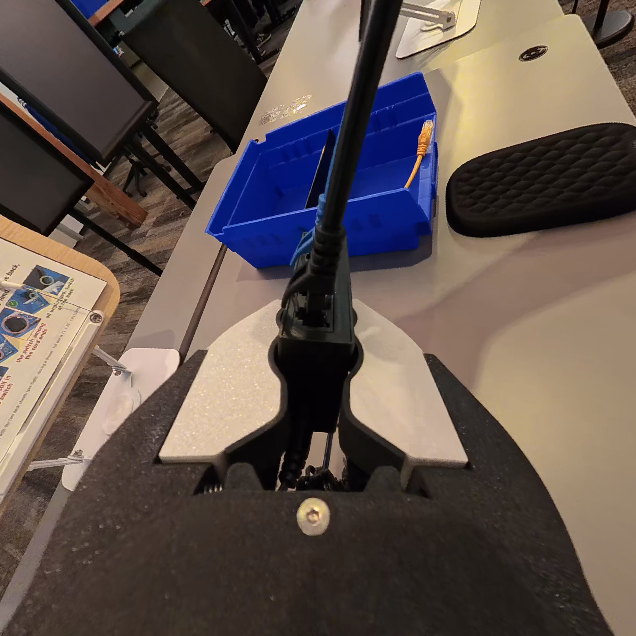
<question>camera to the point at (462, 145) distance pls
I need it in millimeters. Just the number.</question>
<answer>405</answer>
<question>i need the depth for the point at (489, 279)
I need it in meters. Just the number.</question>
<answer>0.297</answer>
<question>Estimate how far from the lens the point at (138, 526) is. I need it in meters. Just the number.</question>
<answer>0.050</answer>
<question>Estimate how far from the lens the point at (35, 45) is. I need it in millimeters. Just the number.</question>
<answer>594</answer>
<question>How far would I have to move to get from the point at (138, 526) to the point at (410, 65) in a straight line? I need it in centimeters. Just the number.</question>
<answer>86.9</answer>
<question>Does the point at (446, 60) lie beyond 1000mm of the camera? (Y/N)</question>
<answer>N</answer>
